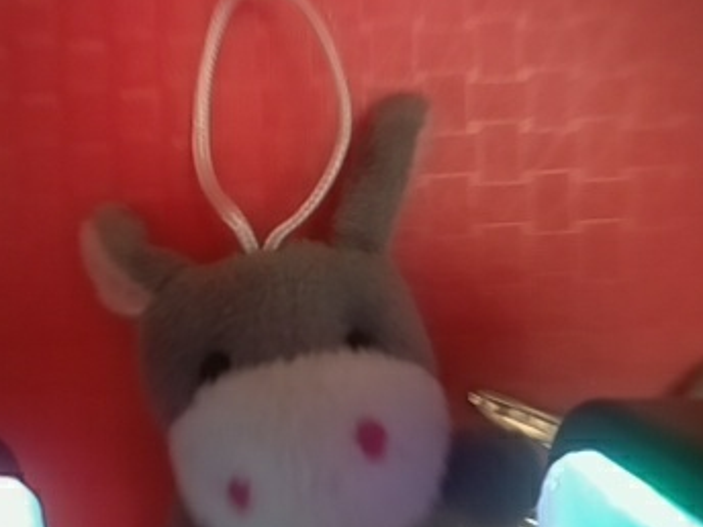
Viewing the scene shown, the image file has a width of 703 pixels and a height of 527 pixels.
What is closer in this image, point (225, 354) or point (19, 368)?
point (225, 354)

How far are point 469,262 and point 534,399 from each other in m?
0.03

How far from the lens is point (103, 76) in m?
0.11

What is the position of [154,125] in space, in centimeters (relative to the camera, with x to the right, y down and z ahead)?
(-3.3, -2.3, 10.9)

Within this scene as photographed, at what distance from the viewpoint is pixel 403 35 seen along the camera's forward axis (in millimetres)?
110

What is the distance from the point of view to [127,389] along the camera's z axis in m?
0.11

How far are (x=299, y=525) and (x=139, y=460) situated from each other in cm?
5.5

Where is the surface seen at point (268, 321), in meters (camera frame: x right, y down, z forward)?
(-0.010, 0.007, 0.080)

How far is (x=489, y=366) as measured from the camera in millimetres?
119

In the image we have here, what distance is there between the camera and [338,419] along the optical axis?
73 millimetres

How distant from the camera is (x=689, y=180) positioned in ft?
0.39

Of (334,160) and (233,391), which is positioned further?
(334,160)

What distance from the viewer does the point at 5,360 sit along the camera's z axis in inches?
4.40

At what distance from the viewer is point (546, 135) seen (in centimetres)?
11.4

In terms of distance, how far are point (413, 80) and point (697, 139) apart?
1.93 inches

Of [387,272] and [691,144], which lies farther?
[691,144]

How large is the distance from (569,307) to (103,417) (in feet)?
0.27

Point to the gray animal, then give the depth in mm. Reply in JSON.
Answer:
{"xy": [299, 434], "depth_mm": 72}
